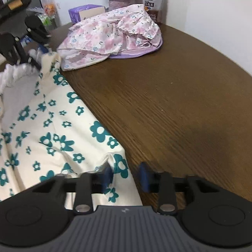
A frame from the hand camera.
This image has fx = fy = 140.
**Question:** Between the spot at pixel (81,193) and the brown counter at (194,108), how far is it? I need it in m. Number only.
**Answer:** 0.205

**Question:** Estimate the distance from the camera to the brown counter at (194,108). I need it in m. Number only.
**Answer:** 0.212

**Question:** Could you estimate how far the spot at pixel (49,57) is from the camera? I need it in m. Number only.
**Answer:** 0.256

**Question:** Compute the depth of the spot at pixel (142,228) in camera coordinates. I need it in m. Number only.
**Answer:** 0.042

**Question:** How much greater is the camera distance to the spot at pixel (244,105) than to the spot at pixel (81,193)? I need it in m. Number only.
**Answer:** 0.145

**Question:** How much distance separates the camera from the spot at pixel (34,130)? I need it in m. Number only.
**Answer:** 0.197

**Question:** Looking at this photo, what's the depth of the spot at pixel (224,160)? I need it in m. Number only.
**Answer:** 0.166

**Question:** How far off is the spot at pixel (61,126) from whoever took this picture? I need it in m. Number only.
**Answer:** 0.195

